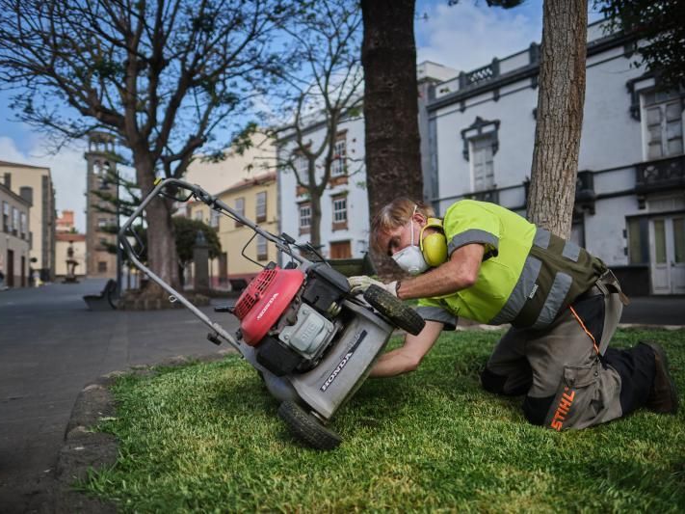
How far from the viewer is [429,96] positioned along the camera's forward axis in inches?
847

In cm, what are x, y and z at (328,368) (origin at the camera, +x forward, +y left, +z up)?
(225, 6, -46)

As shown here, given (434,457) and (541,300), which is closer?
(434,457)

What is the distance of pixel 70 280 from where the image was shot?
5205 centimetres

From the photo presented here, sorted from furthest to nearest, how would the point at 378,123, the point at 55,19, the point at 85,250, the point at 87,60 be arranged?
the point at 85,250 → the point at 87,60 → the point at 55,19 → the point at 378,123

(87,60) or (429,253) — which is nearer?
(429,253)

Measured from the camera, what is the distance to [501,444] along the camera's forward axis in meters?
2.11

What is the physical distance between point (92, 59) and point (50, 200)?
52.5m

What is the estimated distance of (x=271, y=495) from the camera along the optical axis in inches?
66.8

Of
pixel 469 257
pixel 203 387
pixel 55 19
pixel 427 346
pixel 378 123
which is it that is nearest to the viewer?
pixel 469 257

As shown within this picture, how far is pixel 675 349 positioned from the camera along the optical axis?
4008mm

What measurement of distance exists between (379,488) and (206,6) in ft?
40.0

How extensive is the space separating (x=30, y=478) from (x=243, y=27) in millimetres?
11983

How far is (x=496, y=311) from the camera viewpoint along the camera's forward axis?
8.24 ft

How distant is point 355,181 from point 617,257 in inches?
535

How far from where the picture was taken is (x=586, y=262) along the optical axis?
8.45 ft

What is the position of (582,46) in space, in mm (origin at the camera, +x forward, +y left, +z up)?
(3439, -1513, 1324)

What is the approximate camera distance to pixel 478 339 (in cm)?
476

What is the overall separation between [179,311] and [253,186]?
22527 millimetres

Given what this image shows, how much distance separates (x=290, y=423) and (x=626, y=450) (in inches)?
49.0

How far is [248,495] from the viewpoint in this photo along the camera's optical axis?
172 centimetres

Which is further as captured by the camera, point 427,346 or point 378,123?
point 378,123

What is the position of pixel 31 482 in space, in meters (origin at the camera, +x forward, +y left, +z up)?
(2.24, 1.27, -0.92)
